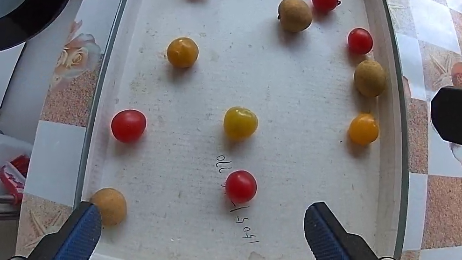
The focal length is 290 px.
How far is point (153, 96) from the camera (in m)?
0.211
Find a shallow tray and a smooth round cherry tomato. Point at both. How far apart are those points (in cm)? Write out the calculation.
Shallow tray: pixel (182, 240), depth ~ 18.3 cm
Smooth round cherry tomato: pixel (128, 124), depth ~ 18.8 cm
Gap across the image ~ 8.6 cm
Depth gap = 18.8 - 18.3 = 0.5 cm
Distance = sqrt(gap across the image**2 + depth gap**2) = sqrt(8.6**2 + 0.5**2) = 8.6 cm
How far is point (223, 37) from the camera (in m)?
0.218
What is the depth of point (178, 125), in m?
0.203
